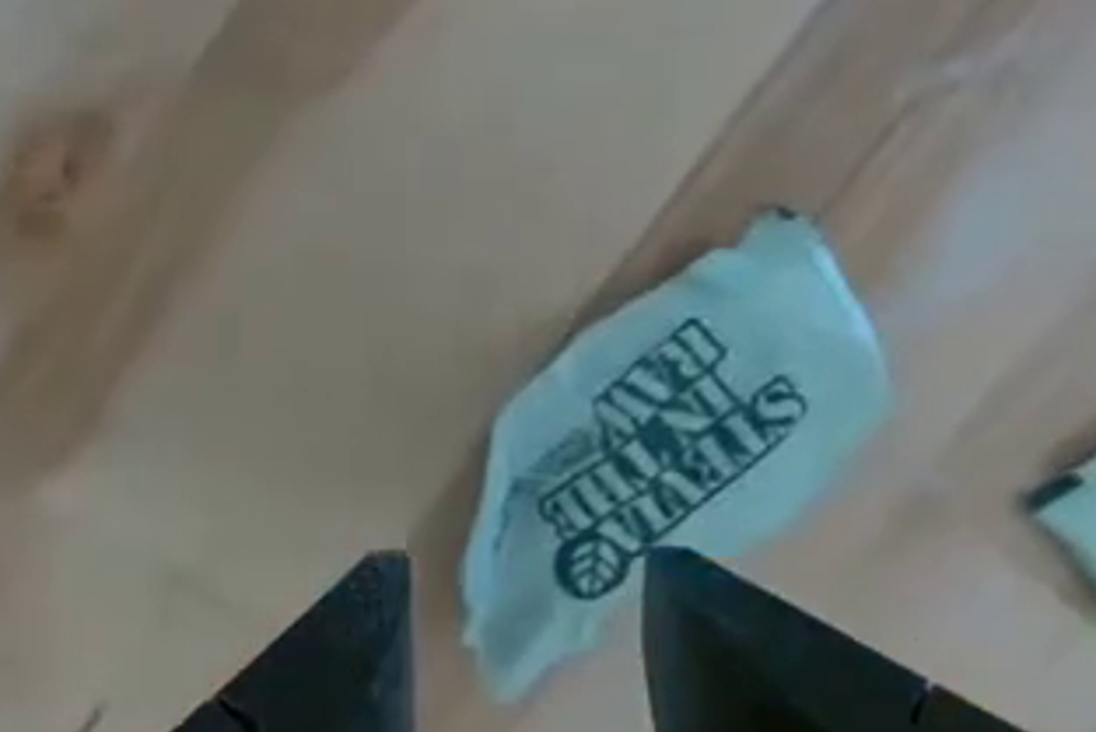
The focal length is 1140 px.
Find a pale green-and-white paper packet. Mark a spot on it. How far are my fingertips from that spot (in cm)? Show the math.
Where the fingertips would meet: pixel (520, 584), depth ≈ 11.0 cm
Pale green-and-white paper packet: pixel (681, 432), depth ≈ 12.0 cm
Forward = object depth - fingertip depth = 12.0 - 11.0 = 1.0 cm
Right of the fingertips ≈ 1.8 cm
Down from the fingertips ≈ -1.4 cm
Straight-line distance = √(forward² + right² + down²) = √(1.0² + 1.8² + (-1.4)²) = 2.5 cm
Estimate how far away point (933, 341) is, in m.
0.13
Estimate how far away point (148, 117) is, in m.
0.11
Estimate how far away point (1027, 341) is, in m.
0.13
